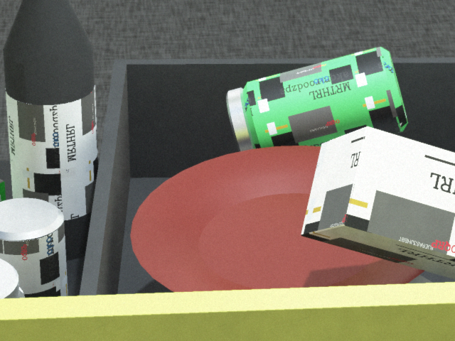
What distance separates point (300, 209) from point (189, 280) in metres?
0.14

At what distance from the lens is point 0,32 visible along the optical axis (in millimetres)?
4313

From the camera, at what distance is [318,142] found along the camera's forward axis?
1.56 metres

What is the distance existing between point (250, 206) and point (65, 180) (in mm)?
175

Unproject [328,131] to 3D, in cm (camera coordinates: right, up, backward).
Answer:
(8.6, 3.4, -154.9)

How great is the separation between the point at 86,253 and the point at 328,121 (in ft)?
0.94

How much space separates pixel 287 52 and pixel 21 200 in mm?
2795

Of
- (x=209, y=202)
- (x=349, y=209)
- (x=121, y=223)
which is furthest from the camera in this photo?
(x=121, y=223)

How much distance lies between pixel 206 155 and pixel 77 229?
0.612 ft

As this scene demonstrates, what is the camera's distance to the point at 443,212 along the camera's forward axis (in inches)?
50.29

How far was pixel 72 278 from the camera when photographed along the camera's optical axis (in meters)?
1.56

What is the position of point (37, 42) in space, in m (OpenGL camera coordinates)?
(-0.157, 0.106, -1.508)

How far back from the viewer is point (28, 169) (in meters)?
1.56

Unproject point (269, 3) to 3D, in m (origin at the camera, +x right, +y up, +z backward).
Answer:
(0.104, 0.411, -4.471)

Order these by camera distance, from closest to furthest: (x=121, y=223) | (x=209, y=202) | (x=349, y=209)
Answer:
(x=349, y=209), (x=209, y=202), (x=121, y=223)

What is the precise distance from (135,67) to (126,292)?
243 mm

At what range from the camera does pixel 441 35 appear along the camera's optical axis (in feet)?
14.03

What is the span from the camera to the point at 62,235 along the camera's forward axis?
4.624 feet

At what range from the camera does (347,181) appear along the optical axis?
1274 mm

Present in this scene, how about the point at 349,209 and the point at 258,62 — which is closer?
the point at 349,209

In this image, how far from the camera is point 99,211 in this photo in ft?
4.65

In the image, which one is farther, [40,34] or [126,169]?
[126,169]

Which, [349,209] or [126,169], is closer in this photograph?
[349,209]
